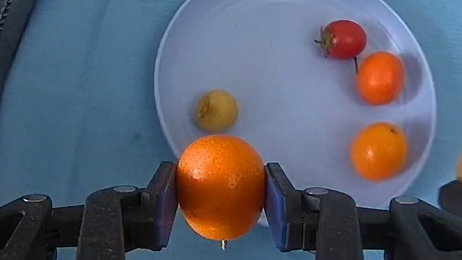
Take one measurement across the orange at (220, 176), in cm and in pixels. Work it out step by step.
Actual size ≈ 3.7 cm
Edges: (220, 134), (220, 240)
Apparent size = 240 - 134 = 106 px
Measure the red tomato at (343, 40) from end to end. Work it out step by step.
Actual size ≈ 3.0 cm
Edges: (330, 23), (355, 56)
Apparent size = √((355 - 330)² + (56 - 23)²) = 41 px
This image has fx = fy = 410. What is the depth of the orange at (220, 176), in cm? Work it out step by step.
Distance from the camera = focal length × actual size / apparent size = 410 × 3.7 / 106 = 14.3 cm
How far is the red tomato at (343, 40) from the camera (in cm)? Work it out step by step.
Distance from the camera = focal length × actual size / apparent size = 410 × 3.0 / 41 = 30.0 cm
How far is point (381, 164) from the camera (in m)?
0.243
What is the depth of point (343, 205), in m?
0.093
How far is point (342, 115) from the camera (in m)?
0.280
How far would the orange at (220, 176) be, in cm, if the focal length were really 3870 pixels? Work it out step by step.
Distance from the camera = focal length × actual size / apparent size = 3870 × 3.7 / 106 = 135.1 cm
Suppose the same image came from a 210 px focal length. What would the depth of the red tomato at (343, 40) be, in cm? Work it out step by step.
Distance from the camera = focal length × actual size / apparent size = 210 × 3.0 / 41 = 15.4 cm
